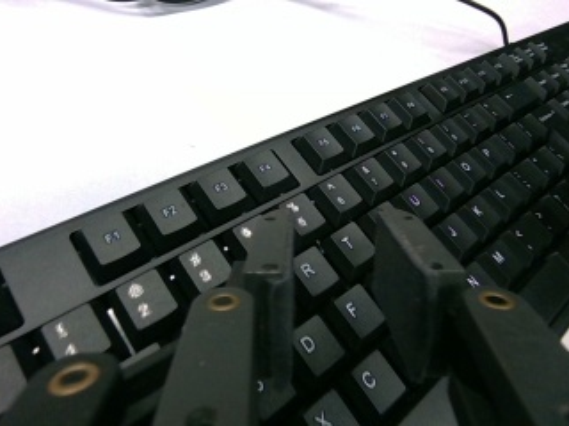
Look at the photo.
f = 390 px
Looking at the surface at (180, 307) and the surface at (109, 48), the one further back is the surface at (109, 48).
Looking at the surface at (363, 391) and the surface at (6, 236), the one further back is the surface at (6, 236).
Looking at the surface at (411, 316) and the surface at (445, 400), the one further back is the surface at (445, 400).
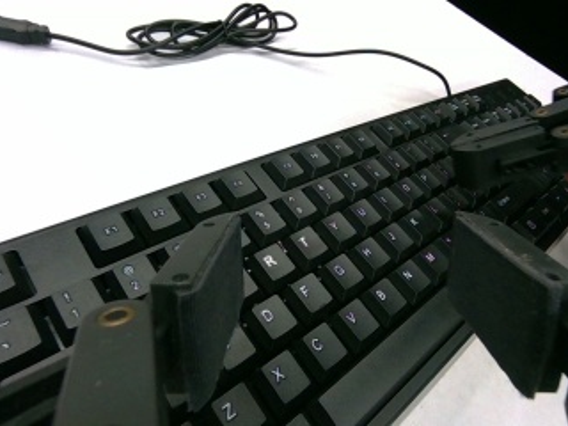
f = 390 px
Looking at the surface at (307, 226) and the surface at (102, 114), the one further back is the surface at (102, 114).
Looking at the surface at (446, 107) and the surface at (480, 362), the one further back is the surface at (446, 107).
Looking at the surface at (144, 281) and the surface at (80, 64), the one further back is the surface at (80, 64).
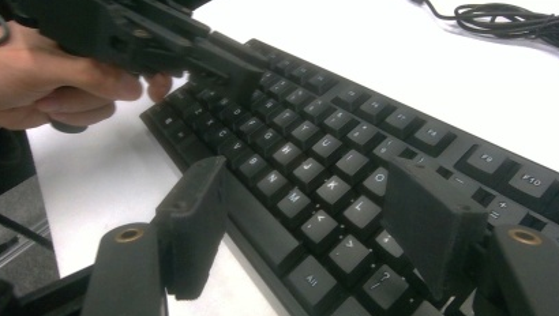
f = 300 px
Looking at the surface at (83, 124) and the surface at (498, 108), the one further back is the surface at (83, 124).
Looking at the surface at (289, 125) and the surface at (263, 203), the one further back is the surface at (289, 125).
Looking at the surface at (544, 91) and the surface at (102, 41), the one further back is the surface at (544, 91).
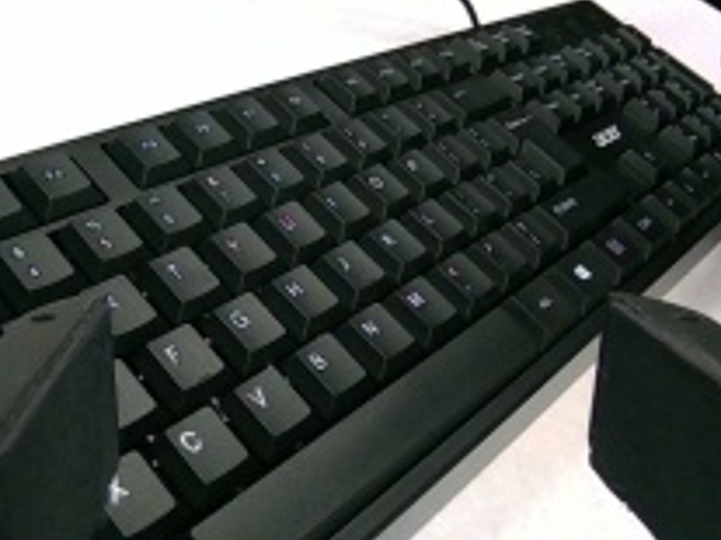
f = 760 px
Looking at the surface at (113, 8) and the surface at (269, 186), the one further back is the surface at (113, 8).
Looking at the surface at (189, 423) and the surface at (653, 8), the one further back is the surface at (653, 8).
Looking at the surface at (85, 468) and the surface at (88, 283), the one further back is the surface at (88, 283).
